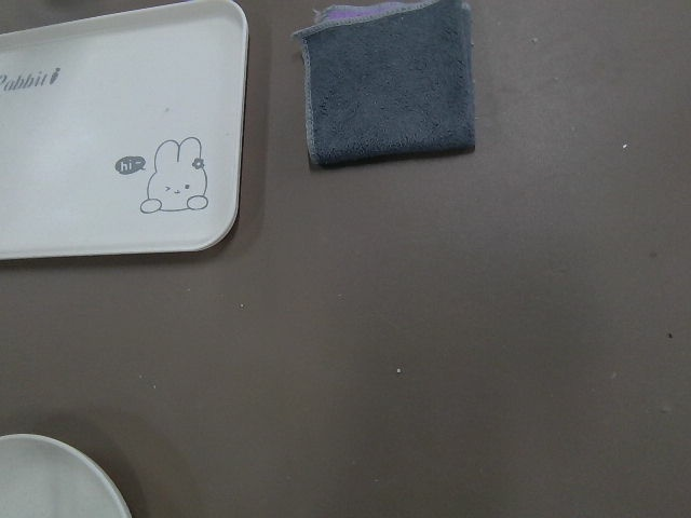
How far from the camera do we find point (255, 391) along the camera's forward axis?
1.157 feet

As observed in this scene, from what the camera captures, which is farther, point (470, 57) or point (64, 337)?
point (64, 337)

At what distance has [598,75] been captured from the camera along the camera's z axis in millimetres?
347

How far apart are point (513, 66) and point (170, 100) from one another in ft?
0.914

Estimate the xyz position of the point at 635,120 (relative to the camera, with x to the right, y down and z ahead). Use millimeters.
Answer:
(194, -92, 335)

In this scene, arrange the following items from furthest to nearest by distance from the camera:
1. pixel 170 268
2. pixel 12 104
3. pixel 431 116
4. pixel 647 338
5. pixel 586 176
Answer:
pixel 12 104 > pixel 170 268 > pixel 431 116 > pixel 586 176 > pixel 647 338

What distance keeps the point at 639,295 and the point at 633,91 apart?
14.1 centimetres

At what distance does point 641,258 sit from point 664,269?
0.014m

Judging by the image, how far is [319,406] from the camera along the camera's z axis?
1.116 feet

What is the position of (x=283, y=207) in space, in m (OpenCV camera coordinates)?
(-0.048, -0.038, 0.380)

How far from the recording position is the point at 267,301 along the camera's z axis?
14.41 inches

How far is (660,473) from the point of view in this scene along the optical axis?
287 mm

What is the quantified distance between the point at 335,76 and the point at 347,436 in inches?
10.40

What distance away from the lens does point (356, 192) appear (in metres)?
0.369

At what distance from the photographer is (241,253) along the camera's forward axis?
37.9cm

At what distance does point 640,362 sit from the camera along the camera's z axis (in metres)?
0.302

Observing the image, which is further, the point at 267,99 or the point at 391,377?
the point at 267,99

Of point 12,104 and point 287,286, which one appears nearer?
point 287,286

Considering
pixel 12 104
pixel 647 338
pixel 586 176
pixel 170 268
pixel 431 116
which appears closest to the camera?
pixel 647 338

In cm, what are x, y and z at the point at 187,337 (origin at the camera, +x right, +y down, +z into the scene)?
(-11.9, 6.0, 37.4)

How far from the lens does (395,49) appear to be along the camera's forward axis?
378mm

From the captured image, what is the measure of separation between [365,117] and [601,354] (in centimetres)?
22.6

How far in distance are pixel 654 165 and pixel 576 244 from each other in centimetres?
7.3
